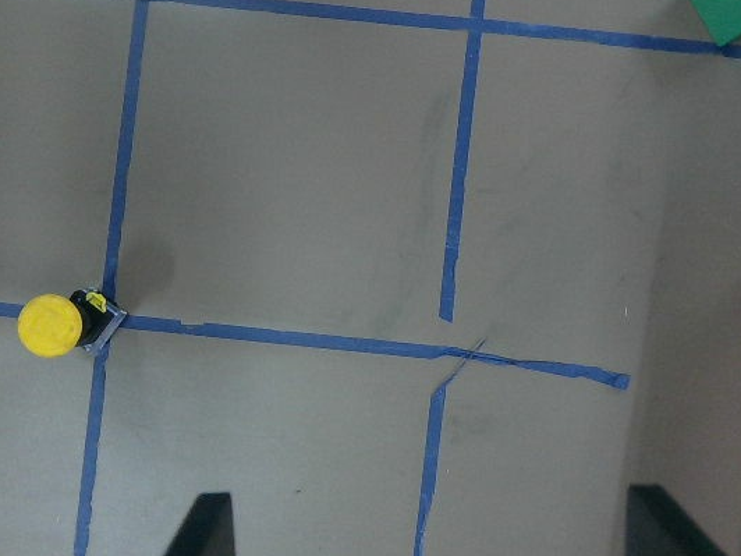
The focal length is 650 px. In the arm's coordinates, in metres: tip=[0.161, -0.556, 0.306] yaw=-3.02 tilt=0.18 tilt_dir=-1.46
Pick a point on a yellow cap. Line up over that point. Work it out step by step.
Yellow cap: pixel (50, 323)
Where the gripper would land: (396, 380)
Error right in the picture: about -0.215 m
Error up in the picture: about 0.044 m
Picture right, in the arm's axes = (cos(yaw), sin(yaw)) = (cos(-3.02), sin(-3.02)) = (-0.993, -0.121)
Picture up, in the arm's axes = (-sin(yaw), cos(yaw)) = (0.121, -0.993)
Move = error right * picture right + error up * picture up = -0.215 * (-0.993, -0.121) + 0.044 * (0.121, -0.993) = (0.219, -0.018) m
Target = tip + move = (0.161, -0.556) + (0.219, -0.018) = (0.380, -0.574) m
Distance to move = sqrt(0.219^2 + (-0.018)^2) = 0.220 m
Lined up before the move (within 0.02 m)? 0.220 >= 0.02, so no
